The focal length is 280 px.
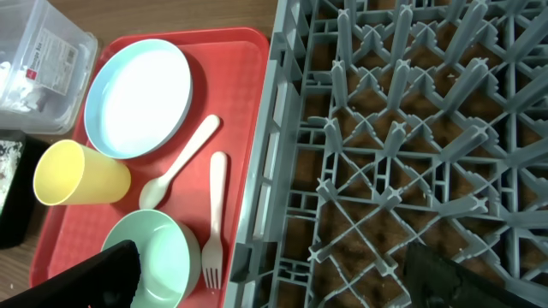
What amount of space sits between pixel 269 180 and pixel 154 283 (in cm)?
20.2

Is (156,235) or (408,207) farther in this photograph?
(156,235)

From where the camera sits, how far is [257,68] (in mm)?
368

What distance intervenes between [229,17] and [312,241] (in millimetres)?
335

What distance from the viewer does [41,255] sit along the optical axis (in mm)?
384

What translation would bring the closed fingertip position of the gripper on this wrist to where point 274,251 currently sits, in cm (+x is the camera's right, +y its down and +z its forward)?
(0.3, 6.7, 19.3)

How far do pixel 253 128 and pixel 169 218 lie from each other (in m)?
0.142

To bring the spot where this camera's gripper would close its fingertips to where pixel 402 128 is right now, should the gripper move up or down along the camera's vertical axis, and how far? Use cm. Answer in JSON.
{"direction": "up", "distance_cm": 5.3}

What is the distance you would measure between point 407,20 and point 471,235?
19.8 cm

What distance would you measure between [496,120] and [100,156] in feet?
1.402

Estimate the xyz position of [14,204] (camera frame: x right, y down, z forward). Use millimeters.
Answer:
(-377, 76, 404)

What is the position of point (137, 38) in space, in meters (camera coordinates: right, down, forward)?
(-0.214, -0.184, 0.441)

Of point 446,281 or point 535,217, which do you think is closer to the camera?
point 446,281

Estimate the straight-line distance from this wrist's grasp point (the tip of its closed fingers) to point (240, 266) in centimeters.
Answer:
13.9

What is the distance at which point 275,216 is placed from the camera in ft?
0.885

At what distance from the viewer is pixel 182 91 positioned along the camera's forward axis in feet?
1.268

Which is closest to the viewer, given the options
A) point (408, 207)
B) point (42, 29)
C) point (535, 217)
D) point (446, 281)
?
point (446, 281)

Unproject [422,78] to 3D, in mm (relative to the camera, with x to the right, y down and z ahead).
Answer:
(152, -75, 277)

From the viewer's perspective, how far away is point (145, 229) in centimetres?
33.2

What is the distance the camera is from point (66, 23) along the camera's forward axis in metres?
0.421

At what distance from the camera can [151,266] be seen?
13.09 inches

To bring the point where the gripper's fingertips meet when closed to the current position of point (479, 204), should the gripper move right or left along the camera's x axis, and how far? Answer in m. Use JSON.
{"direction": "right", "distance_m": 0.141}

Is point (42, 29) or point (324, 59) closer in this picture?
point (324, 59)

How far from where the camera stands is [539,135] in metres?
0.250

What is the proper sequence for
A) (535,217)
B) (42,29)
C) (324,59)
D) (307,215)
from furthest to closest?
(42,29) > (324,59) > (307,215) > (535,217)

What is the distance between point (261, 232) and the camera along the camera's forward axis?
0.809 feet

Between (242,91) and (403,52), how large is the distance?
0.194m
